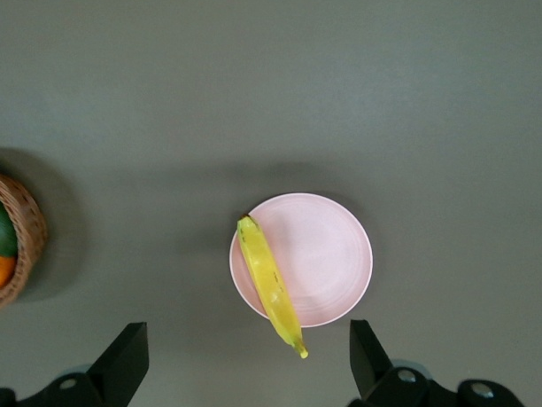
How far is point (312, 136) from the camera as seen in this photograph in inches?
18.08

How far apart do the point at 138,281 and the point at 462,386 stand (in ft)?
1.686

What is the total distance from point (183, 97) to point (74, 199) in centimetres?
23.0

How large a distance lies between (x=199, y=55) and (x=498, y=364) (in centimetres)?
61.2

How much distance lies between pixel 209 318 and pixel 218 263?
9.4 centimetres

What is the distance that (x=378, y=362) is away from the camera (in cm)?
11.5

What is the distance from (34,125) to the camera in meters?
0.498

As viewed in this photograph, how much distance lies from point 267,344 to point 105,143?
1.273ft

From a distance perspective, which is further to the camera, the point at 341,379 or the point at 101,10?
the point at 341,379

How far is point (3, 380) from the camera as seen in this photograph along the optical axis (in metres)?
0.606

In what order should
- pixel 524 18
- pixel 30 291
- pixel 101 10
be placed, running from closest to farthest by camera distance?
pixel 524 18 < pixel 101 10 < pixel 30 291

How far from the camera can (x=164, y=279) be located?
0.529 m

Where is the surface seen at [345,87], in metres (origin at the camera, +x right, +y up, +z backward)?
(0.097, 0.150, -0.441)

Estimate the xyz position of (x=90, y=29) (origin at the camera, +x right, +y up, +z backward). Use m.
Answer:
(-0.245, 0.236, -0.460)

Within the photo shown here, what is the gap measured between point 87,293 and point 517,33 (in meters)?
0.703

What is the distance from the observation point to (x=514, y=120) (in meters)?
0.427

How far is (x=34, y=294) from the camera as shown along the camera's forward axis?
56.1 cm

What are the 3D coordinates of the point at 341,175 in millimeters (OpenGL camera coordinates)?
(96, 39, -466)

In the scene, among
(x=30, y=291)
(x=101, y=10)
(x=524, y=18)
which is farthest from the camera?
(x=30, y=291)

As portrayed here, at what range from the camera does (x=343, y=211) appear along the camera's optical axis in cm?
45.7

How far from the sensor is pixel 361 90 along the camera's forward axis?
440 mm

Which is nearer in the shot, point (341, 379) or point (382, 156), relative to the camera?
point (382, 156)
